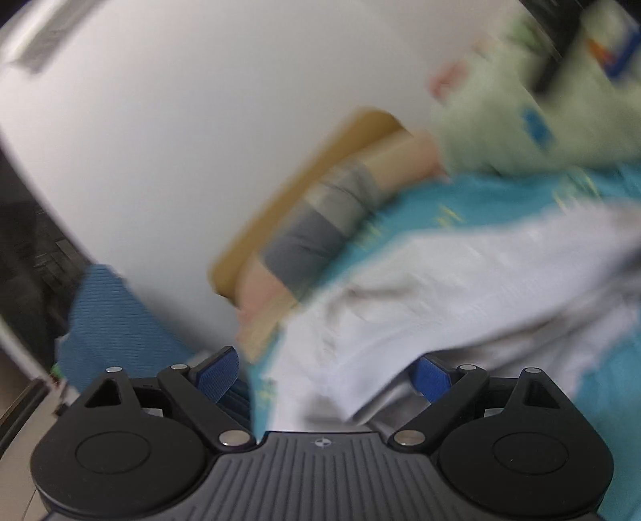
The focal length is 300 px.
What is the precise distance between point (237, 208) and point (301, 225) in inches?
17.93

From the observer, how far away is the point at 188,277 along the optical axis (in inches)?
40.10

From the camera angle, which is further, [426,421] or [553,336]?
[553,336]

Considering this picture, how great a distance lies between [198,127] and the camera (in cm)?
88.3

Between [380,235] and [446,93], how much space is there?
1.653 ft

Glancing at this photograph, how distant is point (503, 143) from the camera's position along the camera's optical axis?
0.303 metres

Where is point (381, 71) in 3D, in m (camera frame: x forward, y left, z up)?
(0.925, -0.218, 0.801)

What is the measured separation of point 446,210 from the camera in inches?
16.41

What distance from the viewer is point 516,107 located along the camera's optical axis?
0.859 feet

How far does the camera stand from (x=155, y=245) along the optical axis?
0.967 m

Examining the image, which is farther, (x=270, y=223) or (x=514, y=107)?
(x=270, y=223)

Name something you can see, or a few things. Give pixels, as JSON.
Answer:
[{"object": "white shirt", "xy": [461, 297]}]

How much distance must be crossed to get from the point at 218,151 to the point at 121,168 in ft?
1.289

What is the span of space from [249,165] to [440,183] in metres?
0.710

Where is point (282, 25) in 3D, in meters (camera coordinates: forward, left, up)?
(0.813, 0.158, 0.966)

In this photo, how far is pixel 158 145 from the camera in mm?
872

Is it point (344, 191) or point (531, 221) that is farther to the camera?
point (344, 191)

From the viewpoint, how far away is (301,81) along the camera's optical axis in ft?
2.948
